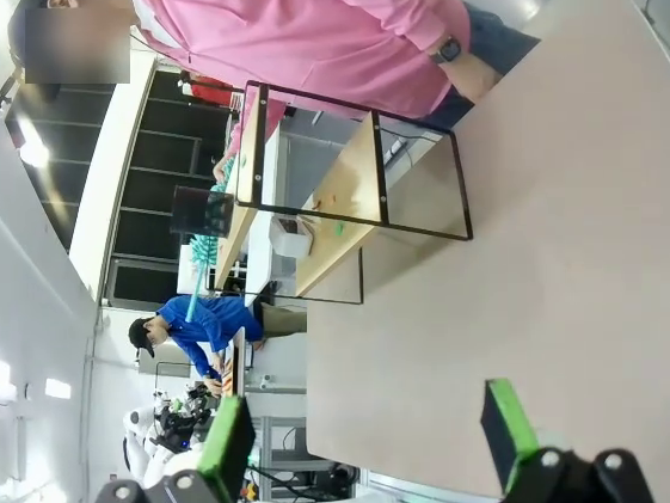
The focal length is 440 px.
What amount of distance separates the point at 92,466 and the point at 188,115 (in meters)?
4.980

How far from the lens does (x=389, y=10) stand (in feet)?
1.890

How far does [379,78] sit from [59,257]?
3.790 metres

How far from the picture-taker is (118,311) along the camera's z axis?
5015mm

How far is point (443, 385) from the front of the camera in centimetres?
64.7

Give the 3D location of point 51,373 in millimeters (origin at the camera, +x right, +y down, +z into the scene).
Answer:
(-2607, 1100, 3318)

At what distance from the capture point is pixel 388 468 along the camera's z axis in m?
0.739

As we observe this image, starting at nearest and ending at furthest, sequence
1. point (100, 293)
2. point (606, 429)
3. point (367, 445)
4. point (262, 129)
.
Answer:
1. point (606, 429)
2. point (262, 129)
3. point (367, 445)
4. point (100, 293)

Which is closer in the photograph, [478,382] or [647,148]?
[647,148]

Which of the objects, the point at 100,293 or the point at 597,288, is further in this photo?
the point at 100,293

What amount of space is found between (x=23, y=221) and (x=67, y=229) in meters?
2.806

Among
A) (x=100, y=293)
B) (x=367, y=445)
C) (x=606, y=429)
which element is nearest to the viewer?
(x=606, y=429)

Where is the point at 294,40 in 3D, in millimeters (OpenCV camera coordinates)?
(-62, -345, 652)

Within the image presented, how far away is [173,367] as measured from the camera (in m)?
4.659

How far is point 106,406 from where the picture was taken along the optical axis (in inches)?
177.11

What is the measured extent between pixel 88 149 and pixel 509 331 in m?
6.232

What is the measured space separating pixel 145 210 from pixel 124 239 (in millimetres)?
480

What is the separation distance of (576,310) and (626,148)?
19.1 centimetres

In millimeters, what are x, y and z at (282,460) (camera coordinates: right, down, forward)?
(-281, 1153, 2205)

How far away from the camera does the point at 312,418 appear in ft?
3.707

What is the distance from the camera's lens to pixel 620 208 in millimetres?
401

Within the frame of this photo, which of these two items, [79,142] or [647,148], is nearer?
[647,148]

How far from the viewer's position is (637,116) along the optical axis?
0.382 m
